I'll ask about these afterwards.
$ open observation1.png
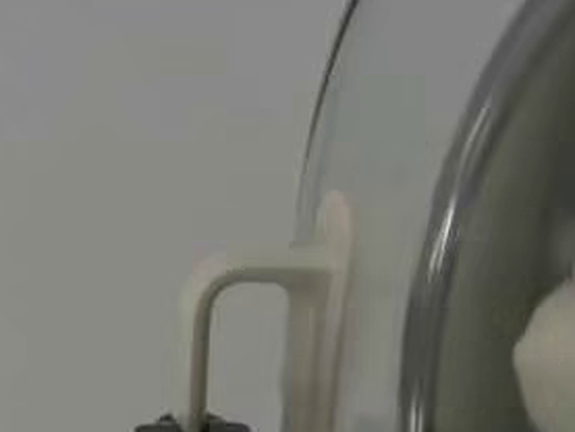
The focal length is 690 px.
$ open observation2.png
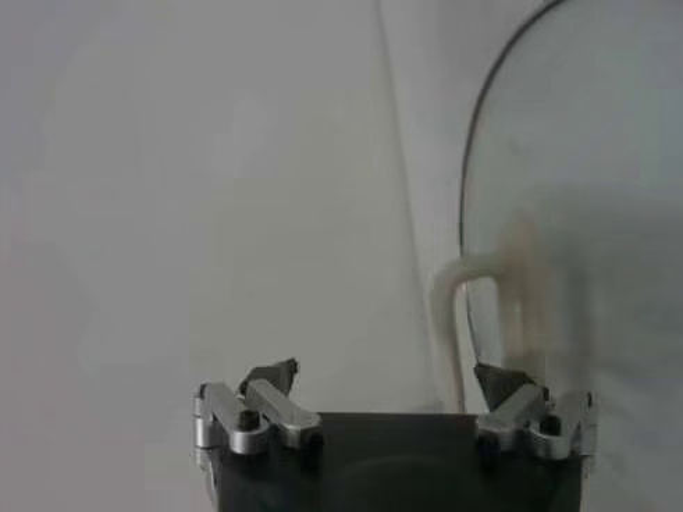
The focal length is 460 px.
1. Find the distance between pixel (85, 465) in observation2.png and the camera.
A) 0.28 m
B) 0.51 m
B) 0.51 m
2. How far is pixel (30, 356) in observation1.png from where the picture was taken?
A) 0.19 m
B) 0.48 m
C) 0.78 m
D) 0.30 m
B) 0.48 m
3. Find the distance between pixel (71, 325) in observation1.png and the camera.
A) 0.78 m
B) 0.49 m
B) 0.49 m
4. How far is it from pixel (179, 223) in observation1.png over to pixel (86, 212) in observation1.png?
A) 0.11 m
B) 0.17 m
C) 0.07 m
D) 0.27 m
C) 0.07 m
